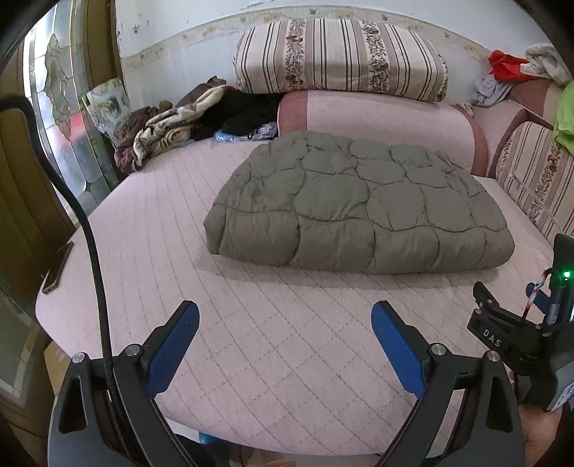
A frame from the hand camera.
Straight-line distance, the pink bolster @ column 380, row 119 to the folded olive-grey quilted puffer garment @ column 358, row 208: 50.3cm.
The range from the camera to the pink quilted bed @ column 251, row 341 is 23.6cm.
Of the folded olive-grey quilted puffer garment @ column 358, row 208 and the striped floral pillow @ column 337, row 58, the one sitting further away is the striped floral pillow.
